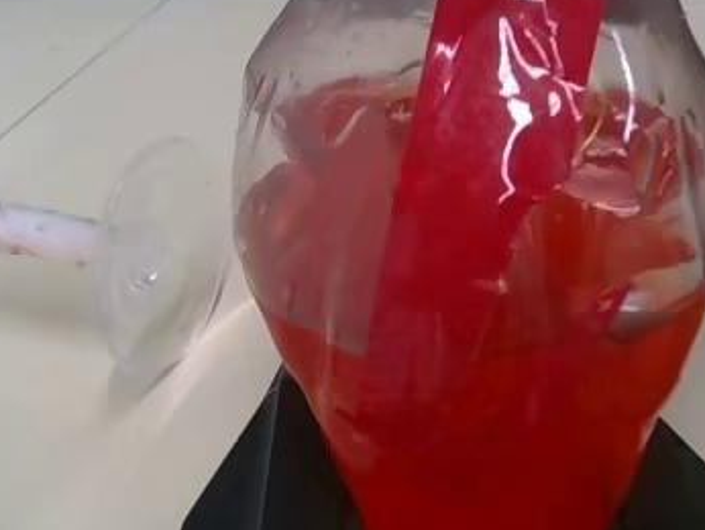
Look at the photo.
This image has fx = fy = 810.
| camera range to the spot at (x=149, y=276) | 255 mm |
| distance from camera to the spot at (x=141, y=347) | 248 mm |
| farther item, the spot at (x=47, y=76) vs the spot at (x=477, y=475) | the spot at (x=47, y=76) |
| the spot at (x=147, y=480) z distance from camera | 211 mm |
| depth reading for the spot at (x=202, y=408) | 230 mm |
